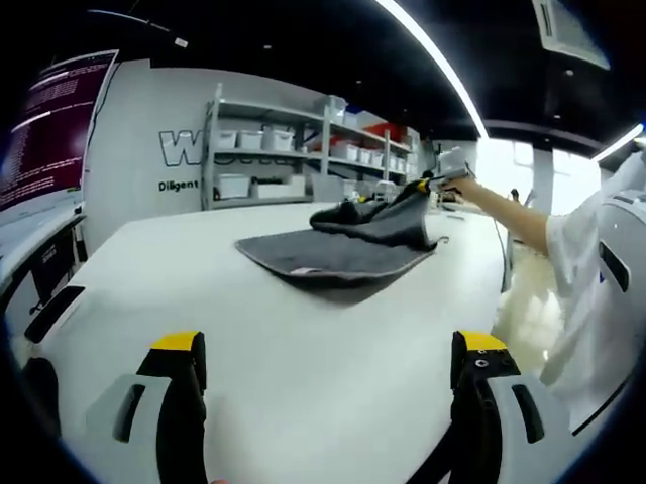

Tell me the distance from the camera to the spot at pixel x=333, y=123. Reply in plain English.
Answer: From the lens, the spot at pixel x=333, y=123 is about 2.77 m away.
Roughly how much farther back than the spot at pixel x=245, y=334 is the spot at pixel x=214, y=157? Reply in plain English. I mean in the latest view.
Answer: With the spot at pixel x=245, y=334 set to zero depth, the spot at pixel x=214, y=157 sits at 2.15 m.
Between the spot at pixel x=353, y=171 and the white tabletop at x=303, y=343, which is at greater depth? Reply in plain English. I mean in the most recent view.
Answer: In terms of distance to the camera, between the spot at pixel x=353, y=171 and the white tabletop at x=303, y=343 the larger belongs to the spot at pixel x=353, y=171.
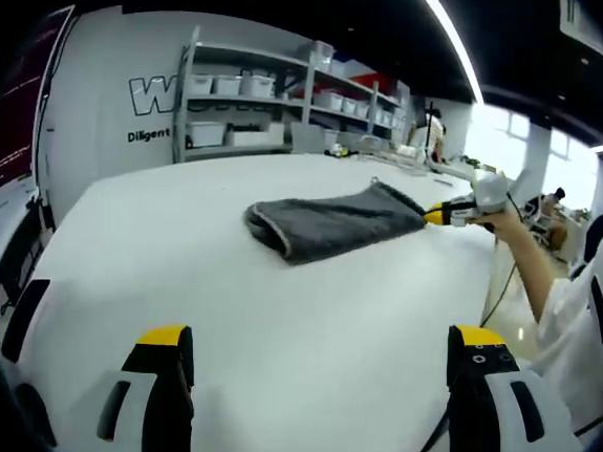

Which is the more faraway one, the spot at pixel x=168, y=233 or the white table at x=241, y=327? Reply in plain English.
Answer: In this photo, of the spot at pixel x=168, y=233 and the white table at x=241, y=327, the more distant one is the spot at pixel x=168, y=233.
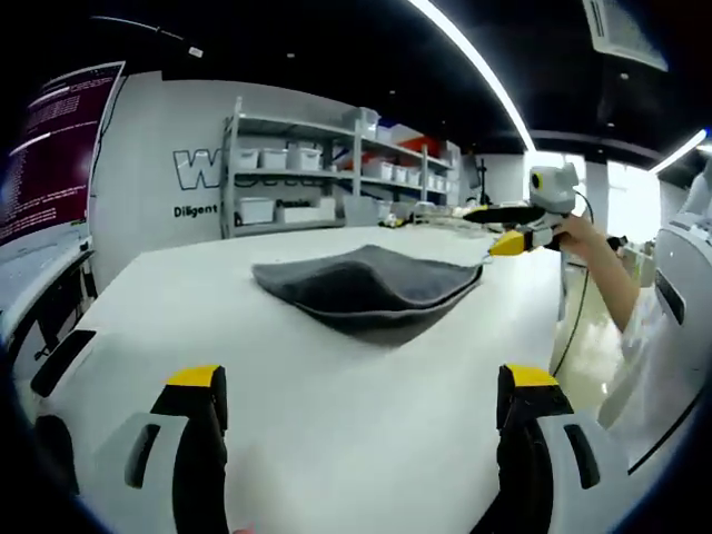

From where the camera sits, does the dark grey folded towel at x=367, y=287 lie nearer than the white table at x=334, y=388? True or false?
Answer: False.
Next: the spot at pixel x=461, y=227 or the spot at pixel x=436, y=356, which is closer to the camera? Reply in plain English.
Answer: For the spot at pixel x=461, y=227 versus the spot at pixel x=436, y=356, closer to the camera is the spot at pixel x=436, y=356.
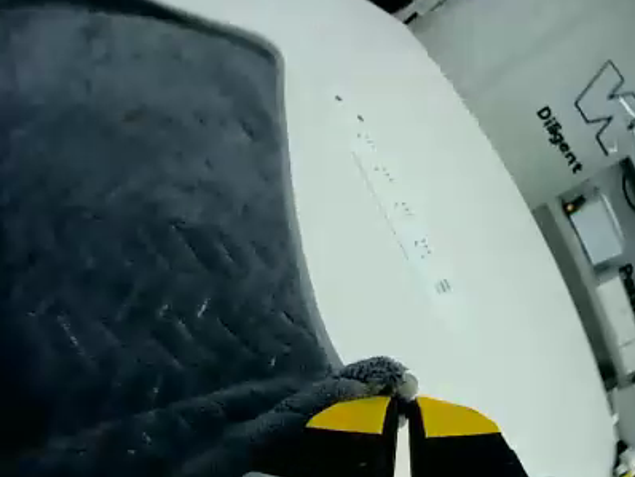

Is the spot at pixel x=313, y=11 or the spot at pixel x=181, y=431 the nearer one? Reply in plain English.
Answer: Weighing the spot at pixel x=313, y=11 against the spot at pixel x=181, y=431 for camera distance, the nearer is the spot at pixel x=181, y=431.
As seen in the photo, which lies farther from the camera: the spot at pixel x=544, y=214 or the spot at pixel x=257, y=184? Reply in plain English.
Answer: When the spot at pixel x=544, y=214 and the spot at pixel x=257, y=184 are compared by camera distance, the farther is the spot at pixel x=544, y=214.
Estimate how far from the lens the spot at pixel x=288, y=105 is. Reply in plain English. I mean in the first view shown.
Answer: The spot at pixel x=288, y=105 has a depth from the camera of 2.83 m.
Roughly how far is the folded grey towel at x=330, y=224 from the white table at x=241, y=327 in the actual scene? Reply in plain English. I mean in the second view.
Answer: The vector from the folded grey towel at x=330, y=224 to the white table at x=241, y=327 has a length of 0.21 m.
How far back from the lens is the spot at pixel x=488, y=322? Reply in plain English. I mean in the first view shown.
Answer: From the lens, the spot at pixel x=488, y=322 is about 0.19 m away.
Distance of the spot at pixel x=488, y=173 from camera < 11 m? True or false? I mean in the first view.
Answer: True.
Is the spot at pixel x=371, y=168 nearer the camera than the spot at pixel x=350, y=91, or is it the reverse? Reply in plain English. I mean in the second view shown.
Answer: Checking the spot at pixel x=371, y=168 against the spot at pixel x=350, y=91, the one with less depth is the spot at pixel x=371, y=168.
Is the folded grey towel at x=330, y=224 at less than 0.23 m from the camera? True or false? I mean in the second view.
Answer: False.
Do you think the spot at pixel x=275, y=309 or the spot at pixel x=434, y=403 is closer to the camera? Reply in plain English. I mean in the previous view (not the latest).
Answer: Of the spot at pixel x=275, y=309 and the spot at pixel x=434, y=403, the lower depth value goes to the spot at pixel x=434, y=403.
